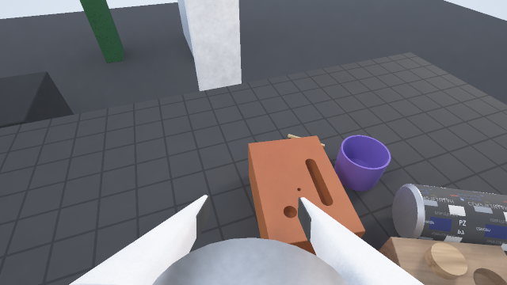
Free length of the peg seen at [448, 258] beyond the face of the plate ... 12 mm
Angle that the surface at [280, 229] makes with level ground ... 0°
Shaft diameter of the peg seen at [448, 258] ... 29 mm
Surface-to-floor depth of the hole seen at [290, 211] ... 11 mm
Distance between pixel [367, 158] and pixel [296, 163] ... 145 mm
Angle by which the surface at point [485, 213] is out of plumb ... 72°
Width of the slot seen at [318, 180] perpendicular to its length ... 13 mm
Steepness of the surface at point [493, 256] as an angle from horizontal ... 0°
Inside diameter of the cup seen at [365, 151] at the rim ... 59 mm
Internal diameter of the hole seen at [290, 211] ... 14 mm
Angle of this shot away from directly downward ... 46°
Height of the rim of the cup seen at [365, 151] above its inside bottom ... 46 mm
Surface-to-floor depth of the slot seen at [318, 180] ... 18 mm
